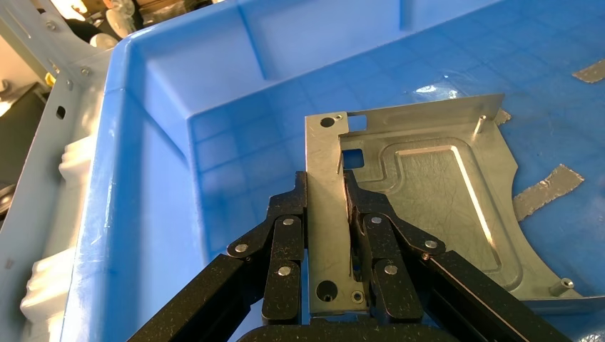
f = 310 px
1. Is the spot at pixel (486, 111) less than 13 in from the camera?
yes
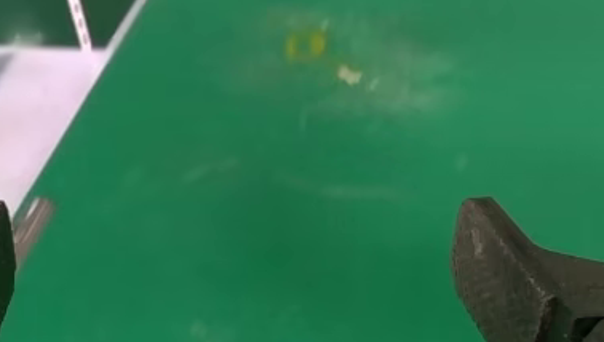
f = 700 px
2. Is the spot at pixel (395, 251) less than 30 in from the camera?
yes
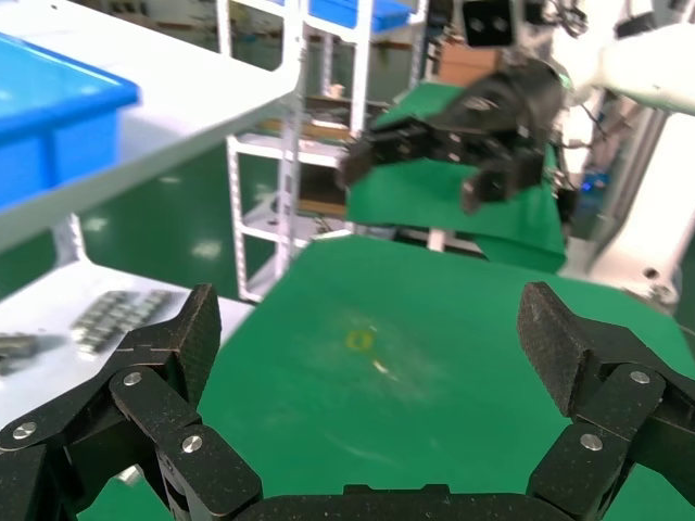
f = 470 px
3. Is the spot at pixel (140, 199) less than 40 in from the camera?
no
